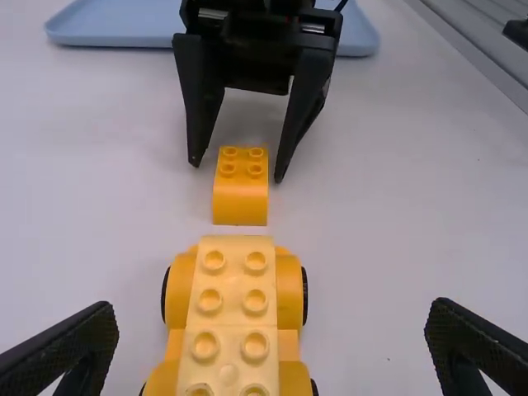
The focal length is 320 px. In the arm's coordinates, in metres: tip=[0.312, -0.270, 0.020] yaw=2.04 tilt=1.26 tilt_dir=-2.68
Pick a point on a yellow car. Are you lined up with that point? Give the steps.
Yellow car: pixel (230, 280)
Going straight down, the gripper lands at: (273, 344)
Error right in the picture ~ -0.016 m
Error up in the picture ~ 0.024 m
Picture right, in the arm's axes = (cos(yaw), sin(yaw)) = (cos(2.04), sin(2.04)) = (-0.452, 0.892)
Picture up, in the arm's axes = (-sin(yaw), cos(yaw)) = (-0.892, -0.452)
Move = error right * picture right + error up * picture up = -0.016 * (-0.452, 0.892) + 0.024 * (-0.892, -0.452) = (-0.014, -0.025) m
Target = tip + move = (0.312, -0.270) + (-0.014, -0.025) = (0.298, -0.295) m
Distance to move = sqrt((-0.014)**2 + (-0.025)**2) = 0.029 m
Lined up (within 0.02 m)? 0.029 >= 0.02, so no
